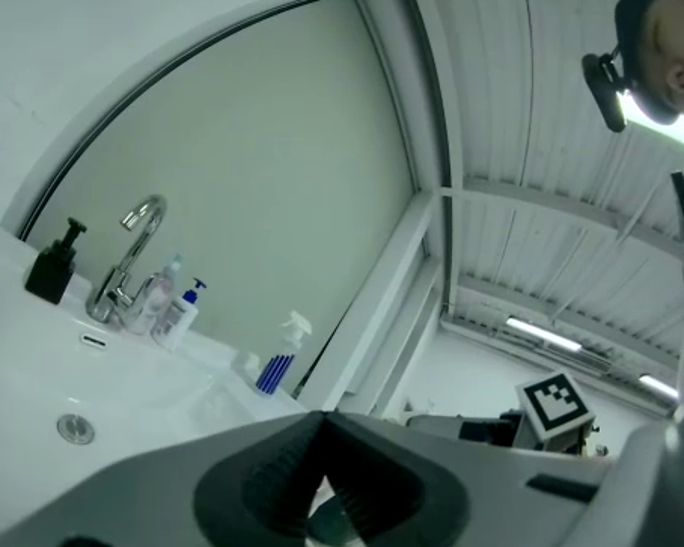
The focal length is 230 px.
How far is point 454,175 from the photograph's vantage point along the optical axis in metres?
1.814

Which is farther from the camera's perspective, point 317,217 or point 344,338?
point 344,338

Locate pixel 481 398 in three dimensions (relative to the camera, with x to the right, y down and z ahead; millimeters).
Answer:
(2508, 2133, 3343)

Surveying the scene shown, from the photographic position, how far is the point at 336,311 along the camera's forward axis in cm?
150.5

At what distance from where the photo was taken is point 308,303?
1.237 meters

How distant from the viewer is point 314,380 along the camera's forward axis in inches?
56.37

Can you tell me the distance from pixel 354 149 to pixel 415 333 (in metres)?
2.680

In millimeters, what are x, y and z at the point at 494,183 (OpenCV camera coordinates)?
(1353, -824, 1800)

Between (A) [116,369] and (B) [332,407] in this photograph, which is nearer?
(A) [116,369]

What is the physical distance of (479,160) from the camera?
68.83 inches

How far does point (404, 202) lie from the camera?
6.228 ft

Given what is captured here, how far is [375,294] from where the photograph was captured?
1.630 meters

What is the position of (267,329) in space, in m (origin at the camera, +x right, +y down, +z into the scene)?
(-0.358, 0.265, 1.029)

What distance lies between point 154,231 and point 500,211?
257.7 centimetres

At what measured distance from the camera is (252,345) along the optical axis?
975mm

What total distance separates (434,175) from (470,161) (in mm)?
386

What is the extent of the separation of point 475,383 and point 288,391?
3697 mm

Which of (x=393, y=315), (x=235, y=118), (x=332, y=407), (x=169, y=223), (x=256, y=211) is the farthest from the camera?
(x=393, y=315)

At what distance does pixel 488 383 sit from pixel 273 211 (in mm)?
4434

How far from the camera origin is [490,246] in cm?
245.8

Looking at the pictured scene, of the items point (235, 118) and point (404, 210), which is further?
point (404, 210)

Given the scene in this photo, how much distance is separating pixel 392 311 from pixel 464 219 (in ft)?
4.225

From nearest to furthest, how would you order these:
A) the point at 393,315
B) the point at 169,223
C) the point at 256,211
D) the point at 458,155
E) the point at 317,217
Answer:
the point at 169,223 < the point at 256,211 < the point at 317,217 < the point at 458,155 < the point at 393,315
